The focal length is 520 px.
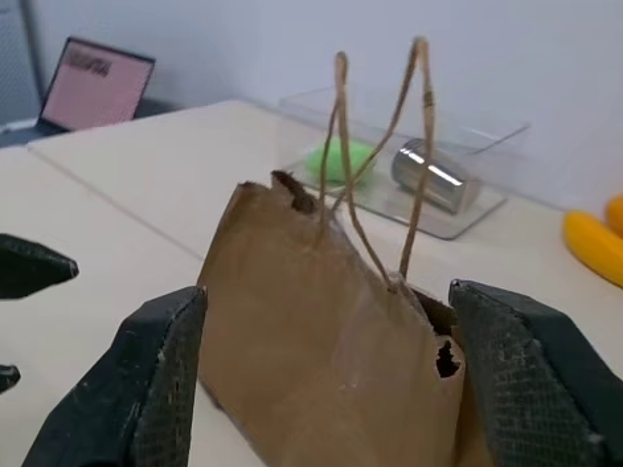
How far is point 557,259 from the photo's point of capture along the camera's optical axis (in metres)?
0.54

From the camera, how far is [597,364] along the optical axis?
0.229 feet

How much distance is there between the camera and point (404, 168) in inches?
24.28

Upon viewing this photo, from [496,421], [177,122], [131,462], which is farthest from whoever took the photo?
[177,122]

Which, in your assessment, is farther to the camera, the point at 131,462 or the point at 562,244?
the point at 562,244

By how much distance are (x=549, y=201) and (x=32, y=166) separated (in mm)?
629

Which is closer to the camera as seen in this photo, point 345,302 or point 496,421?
point 496,421

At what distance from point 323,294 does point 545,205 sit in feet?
1.56

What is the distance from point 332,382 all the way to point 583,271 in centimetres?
36.6

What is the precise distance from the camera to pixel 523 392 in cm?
7.5

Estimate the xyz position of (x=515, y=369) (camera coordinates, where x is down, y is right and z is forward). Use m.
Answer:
(0.020, 0.030, 0.078)

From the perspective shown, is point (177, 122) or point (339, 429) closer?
point (339, 429)

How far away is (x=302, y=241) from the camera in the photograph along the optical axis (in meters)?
0.28

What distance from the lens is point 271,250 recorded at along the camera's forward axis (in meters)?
0.29

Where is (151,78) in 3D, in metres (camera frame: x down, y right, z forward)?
(-0.316, -0.327, 1.060)

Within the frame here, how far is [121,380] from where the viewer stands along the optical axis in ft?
0.21

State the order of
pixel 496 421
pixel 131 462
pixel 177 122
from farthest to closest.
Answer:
pixel 177 122, pixel 496 421, pixel 131 462

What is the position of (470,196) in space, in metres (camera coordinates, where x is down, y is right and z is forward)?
(-0.040, 0.174, 0.593)

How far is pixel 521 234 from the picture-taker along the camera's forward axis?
57.9 cm

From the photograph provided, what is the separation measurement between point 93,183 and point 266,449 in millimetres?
425

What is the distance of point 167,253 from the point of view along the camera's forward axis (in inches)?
18.63

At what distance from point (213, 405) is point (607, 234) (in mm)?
418

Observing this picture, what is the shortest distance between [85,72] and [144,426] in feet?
3.80
